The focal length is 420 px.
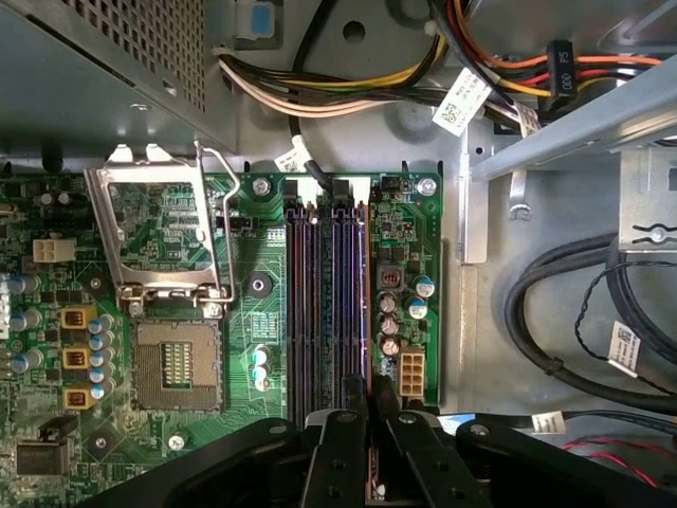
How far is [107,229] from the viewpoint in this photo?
0.17 meters

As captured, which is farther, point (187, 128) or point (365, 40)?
point (365, 40)

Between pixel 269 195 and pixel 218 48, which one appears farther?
pixel 269 195

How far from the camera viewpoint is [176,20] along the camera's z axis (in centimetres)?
12.8

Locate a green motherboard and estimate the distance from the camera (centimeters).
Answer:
[266,319], 18.8 centimeters

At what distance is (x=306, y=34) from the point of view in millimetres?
187

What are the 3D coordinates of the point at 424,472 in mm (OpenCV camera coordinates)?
(17, 42, 82)

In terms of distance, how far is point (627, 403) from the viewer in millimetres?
174

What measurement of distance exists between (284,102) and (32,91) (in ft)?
0.30

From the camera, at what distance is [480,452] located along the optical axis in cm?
9.6

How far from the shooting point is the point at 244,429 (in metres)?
0.10

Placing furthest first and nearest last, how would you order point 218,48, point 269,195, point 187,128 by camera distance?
point 269,195 → point 218,48 → point 187,128

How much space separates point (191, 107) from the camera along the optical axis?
13.9 centimetres

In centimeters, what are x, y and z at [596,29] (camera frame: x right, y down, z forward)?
(9.3, -8.3, 14.9)

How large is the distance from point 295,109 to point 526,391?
16.9 cm

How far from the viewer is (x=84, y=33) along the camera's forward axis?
8.3 cm

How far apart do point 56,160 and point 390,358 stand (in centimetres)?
17.9

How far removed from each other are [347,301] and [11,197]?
0.16 meters
